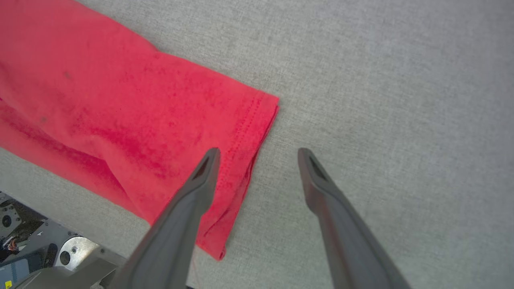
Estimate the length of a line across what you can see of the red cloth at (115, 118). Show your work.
True span ≈ 12.8 cm
Edge pixels: (83, 186), (151, 45)
Span in pixels = √((151 − 83)² + (186 − 45)²) = 157 px
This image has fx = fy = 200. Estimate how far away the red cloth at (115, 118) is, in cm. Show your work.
Distance from the camera = focal length × true span ÷ span in pixels = 200 × 12.8 ÷ 157 = 16.3 cm
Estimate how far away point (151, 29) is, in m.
0.158
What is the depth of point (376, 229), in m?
0.145
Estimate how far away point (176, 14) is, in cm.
15.8
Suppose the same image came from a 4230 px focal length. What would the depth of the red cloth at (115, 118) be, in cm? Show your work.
Distance from the camera = focal length × true span ÷ span in pixels = 4230 × 12.8 ÷ 157 = 344.9 cm
